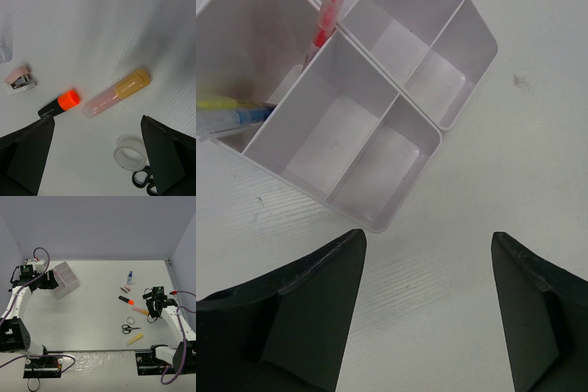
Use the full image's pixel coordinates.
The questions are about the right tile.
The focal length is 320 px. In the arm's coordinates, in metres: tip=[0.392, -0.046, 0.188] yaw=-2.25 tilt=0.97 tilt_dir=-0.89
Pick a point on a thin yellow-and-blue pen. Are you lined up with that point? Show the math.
Thin yellow-and-blue pen: pixel (223, 114)
Spot straight below the gripper: (382, 227)
Error right in the image ~ -0.101 m
Error up in the image ~ 0.063 m
Image right, in the arm's axes = (cos(yaw), sin(yaw)) = (cos(-2.25), sin(-2.25)) = (-0.628, -0.778)
Image up, in the arm's axes = (-sin(yaw), cos(yaw)) = (0.778, -0.628)
Move = error right * image right + error up * image up = -0.101 * (-0.628, -0.778) + 0.063 * (0.778, -0.628) = (0.112, 0.039) m
Target = tip + move = (0.392, -0.046) + (0.112, 0.039) = (0.504, -0.007) m
Length of the move = sqrt(0.112**2 + 0.039**2) = 0.119 m
Lined up (within 0.02 m)? 0.119 >= 0.02, so no
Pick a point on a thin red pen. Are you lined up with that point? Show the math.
Thin red pen: pixel (325, 20)
Spot straight below the gripper: (382, 227)
Error right in the image ~ -0.051 m
Error up in the image ~ 0.118 m
Image right, in the arm's axes = (cos(yaw), sin(yaw)) = (cos(-2.25), sin(-2.25)) = (-0.628, -0.778)
Image up, in the arm's axes = (-sin(yaw), cos(yaw)) = (0.778, -0.628)
Move = error right * image right + error up * image up = -0.051 * (-0.628, -0.778) + 0.118 * (0.778, -0.628) = (0.124, -0.034) m
Target = tip + move = (0.392, -0.046) + (0.124, -0.034) = (0.516, -0.080) m
Length of the move = sqrt(0.124**2 + (-0.034)**2) = 0.129 m
Lined up (within 0.02 m)? 0.129 >= 0.02, so no
